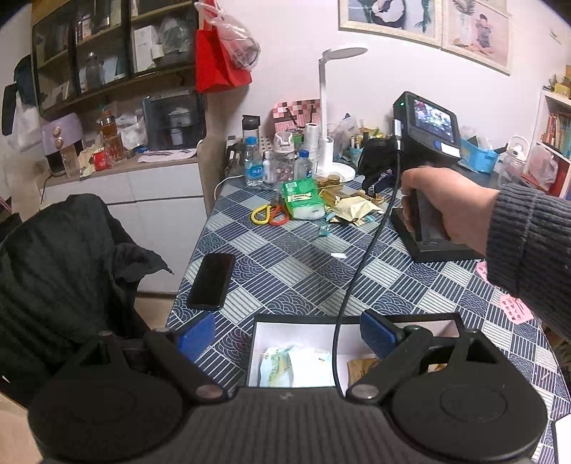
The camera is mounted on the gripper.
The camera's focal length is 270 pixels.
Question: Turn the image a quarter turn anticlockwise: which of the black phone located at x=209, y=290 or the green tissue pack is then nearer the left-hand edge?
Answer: the green tissue pack

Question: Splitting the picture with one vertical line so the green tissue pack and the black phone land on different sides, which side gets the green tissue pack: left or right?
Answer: right

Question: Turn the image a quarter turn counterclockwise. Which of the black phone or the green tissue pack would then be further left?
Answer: the green tissue pack

